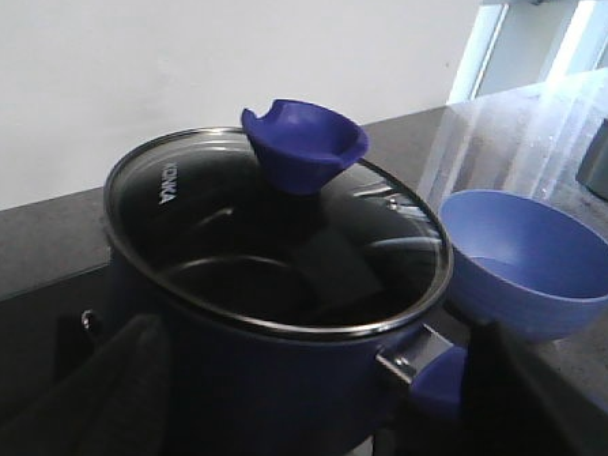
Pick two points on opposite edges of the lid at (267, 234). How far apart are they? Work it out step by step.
True span ≈ 15.4 cm
Edges: (105, 194), (446, 280)
Apparent span = √((446 − 105)² + (280 − 194)²) = 352 px
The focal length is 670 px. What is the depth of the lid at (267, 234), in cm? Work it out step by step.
Distance from the camera = focal length × true span ÷ apparent span = 670 × 15.4 ÷ 352 = 29.3 cm
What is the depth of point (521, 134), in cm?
91.6
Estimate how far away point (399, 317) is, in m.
0.26
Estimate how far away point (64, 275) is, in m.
0.47
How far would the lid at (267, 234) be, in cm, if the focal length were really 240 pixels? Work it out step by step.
Distance from the camera = focal length × true span ÷ apparent span = 240 × 15.4 ÷ 352 = 10.5 cm
